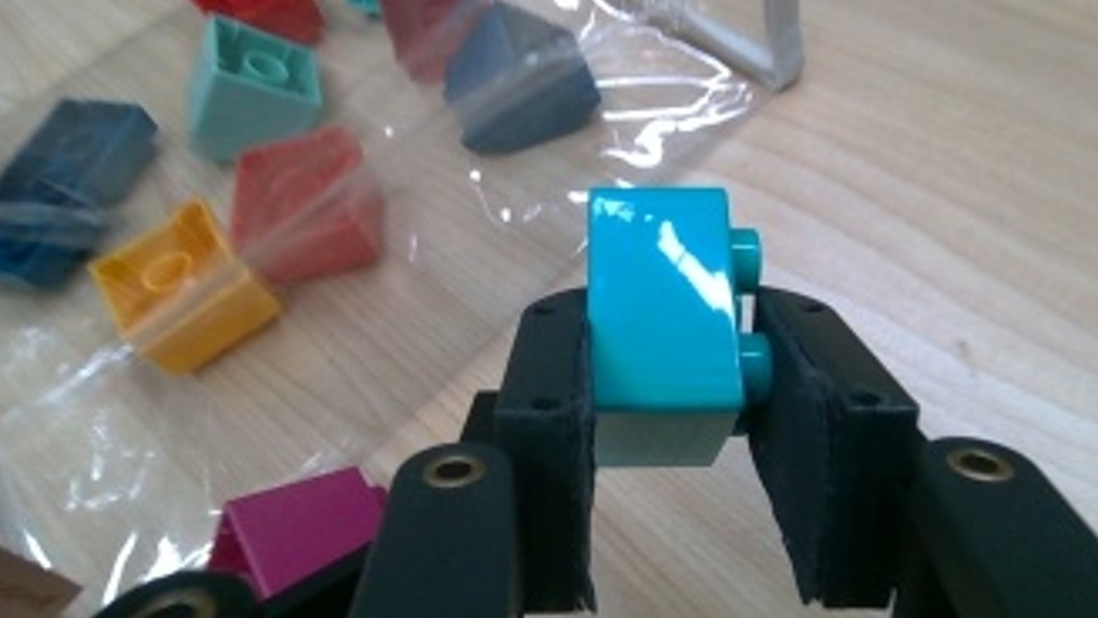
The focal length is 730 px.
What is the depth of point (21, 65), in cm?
26.5
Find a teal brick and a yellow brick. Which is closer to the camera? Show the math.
Teal brick: at (663, 317), depth ≈ 9.6 cm
Yellow brick: at (179, 287), depth ≈ 18.3 cm
Comparison: 9.6 < 18.3
Closer: teal brick
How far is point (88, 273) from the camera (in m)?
0.214
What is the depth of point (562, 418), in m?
0.072
